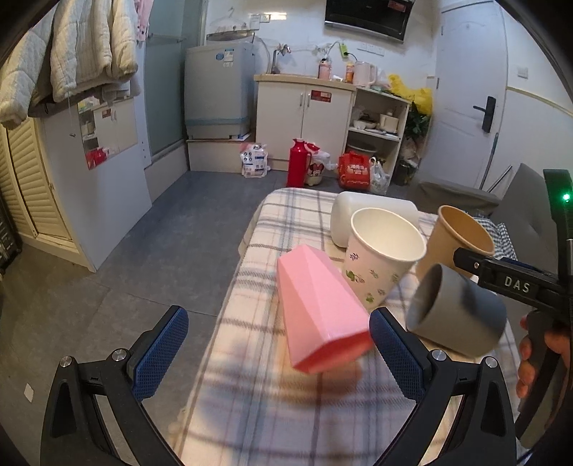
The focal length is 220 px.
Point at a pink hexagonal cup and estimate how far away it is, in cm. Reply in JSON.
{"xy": [325, 316], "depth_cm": 13.2}
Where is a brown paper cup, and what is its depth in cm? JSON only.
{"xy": [454, 224], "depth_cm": 21.8}
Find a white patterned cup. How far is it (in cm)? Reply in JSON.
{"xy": [385, 245], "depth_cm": 19.4}
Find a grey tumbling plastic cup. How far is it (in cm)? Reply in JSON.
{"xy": [452, 313], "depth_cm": 13.6}
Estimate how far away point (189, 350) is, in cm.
62.4
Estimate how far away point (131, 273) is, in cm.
83.9
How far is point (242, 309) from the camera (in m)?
0.20
